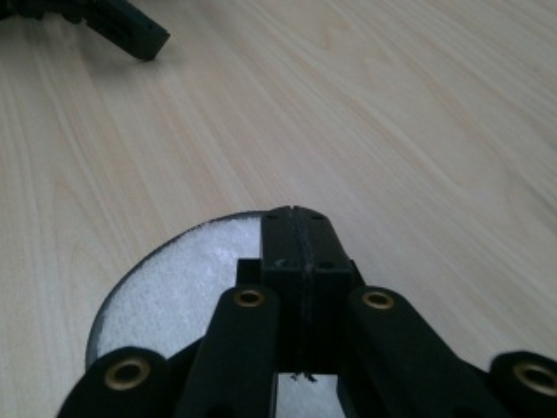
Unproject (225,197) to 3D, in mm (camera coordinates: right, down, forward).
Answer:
(-25, -5, 174)

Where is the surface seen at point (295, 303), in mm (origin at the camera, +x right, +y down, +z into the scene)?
(3, 19, 76)

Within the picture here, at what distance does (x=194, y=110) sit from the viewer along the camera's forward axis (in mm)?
203

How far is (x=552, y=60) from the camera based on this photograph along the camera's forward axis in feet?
0.711

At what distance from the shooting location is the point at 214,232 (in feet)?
0.394

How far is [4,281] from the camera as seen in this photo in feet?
0.504

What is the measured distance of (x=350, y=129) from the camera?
19.3 cm

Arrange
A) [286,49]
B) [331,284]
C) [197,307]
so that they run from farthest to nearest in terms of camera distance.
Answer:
[286,49] > [197,307] > [331,284]

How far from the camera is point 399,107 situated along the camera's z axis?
0.200 metres

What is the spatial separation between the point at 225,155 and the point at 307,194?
0.046 m

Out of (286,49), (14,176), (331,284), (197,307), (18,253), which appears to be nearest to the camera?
(331,284)

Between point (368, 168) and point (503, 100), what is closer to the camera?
point (368, 168)

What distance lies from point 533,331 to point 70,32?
11.92 inches

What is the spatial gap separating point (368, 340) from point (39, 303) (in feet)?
0.470

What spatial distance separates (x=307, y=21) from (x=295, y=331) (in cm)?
21.8

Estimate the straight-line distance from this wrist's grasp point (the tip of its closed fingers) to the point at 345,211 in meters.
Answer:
0.063

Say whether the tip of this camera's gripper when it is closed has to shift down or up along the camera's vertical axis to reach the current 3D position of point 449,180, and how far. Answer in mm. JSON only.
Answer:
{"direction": "up", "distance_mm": 19}

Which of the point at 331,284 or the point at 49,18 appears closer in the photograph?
the point at 331,284

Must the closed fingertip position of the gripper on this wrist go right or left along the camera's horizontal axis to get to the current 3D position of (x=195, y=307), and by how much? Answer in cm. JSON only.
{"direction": "left", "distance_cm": 2.4}

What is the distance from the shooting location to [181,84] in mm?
214

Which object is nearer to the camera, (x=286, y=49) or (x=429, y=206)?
(x=429, y=206)

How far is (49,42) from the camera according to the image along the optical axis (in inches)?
9.47

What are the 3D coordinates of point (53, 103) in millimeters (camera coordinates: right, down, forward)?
(-130, -61, 210)

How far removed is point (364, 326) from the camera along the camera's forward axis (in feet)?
0.207

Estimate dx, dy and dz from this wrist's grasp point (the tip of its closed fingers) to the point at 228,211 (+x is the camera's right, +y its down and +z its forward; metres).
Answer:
(-0.024, -0.005, 0.057)

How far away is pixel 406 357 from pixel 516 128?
0.178 metres

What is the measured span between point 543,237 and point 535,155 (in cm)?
4.4
